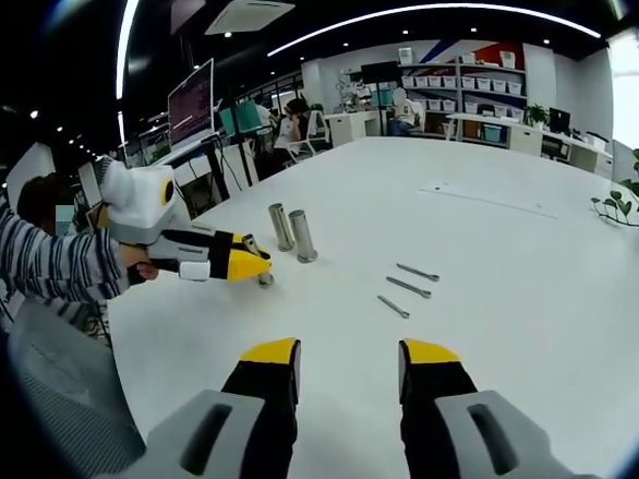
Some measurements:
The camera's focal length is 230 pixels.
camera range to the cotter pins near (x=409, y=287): 8.6 inches.
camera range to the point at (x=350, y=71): 186.3 inches.
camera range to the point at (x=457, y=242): 10.4 inches.
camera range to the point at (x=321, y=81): 200.2 inches.
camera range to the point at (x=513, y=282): 7.3 inches.
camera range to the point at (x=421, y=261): 9.9 inches.
